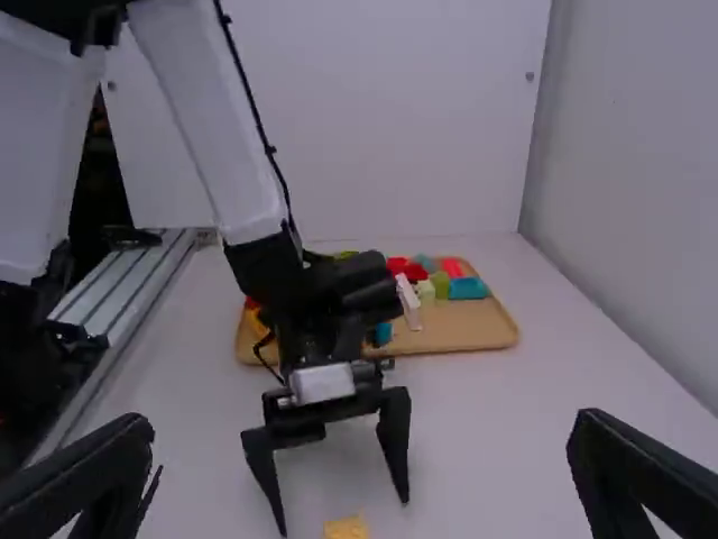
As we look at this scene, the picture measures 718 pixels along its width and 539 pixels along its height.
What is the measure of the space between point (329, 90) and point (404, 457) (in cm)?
64.2

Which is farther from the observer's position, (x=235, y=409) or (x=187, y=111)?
(x=235, y=409)

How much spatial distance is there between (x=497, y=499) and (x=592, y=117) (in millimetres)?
596

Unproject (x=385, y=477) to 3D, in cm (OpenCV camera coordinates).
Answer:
(2.3, 18.5, 40.0)

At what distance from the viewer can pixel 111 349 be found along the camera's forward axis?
524mm

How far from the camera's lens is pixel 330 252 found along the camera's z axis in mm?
854

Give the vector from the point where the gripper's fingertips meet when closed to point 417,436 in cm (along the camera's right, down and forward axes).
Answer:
(5.7, 12.8, 34.8)

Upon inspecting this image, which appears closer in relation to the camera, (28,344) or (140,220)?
(28,344)

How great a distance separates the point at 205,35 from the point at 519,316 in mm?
534

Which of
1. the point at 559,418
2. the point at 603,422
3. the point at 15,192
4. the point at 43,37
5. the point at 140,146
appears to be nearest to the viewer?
the point at 603,422

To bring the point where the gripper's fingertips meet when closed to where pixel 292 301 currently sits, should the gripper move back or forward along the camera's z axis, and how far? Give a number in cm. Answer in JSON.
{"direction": "forward", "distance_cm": 28.4}

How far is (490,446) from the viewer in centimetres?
43.1

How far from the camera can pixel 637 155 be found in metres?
0.597

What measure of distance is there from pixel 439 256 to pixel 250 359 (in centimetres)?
40.1

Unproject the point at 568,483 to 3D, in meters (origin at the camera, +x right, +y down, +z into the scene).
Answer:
(0.187, 0.188, 0.392)

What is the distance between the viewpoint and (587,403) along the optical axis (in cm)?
48.3

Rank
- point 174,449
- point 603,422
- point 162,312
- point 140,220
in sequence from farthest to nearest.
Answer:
point 140,220 → point 162,312 → point 174,449 → point 603,422

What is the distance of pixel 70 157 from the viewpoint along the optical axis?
32.7 cm

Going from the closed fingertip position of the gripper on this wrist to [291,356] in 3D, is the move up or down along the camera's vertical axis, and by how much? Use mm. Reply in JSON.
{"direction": "down", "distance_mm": 37}

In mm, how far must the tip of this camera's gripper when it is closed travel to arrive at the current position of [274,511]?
273

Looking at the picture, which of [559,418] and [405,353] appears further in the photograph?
[405,353]

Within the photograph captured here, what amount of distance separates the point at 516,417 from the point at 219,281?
509 mm

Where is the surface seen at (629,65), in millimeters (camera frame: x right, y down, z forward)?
(374, -290, 603)

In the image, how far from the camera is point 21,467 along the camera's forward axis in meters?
0.365

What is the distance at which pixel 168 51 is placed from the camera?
0.957 feet

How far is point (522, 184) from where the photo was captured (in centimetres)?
88.9

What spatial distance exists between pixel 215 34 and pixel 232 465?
14.28 inches
